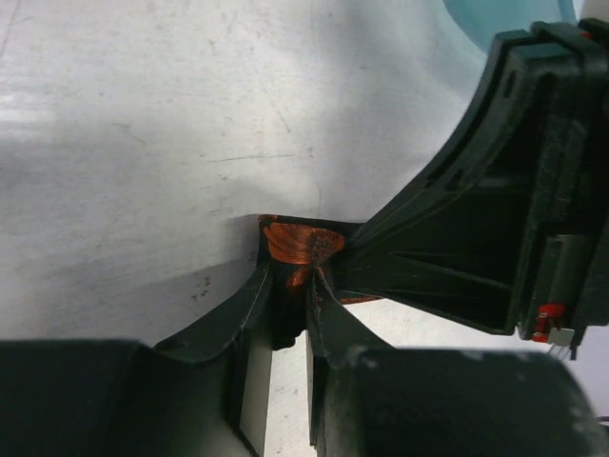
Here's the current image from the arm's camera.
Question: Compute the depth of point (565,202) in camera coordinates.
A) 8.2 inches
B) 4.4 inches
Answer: B

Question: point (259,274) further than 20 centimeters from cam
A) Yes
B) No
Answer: B

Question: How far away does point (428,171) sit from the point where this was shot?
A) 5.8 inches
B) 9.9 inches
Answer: A

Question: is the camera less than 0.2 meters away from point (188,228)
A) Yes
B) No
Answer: A

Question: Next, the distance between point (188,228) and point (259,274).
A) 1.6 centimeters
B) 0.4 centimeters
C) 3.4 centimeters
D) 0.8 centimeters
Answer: C

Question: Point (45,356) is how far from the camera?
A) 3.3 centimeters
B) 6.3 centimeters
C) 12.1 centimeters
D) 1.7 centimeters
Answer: A

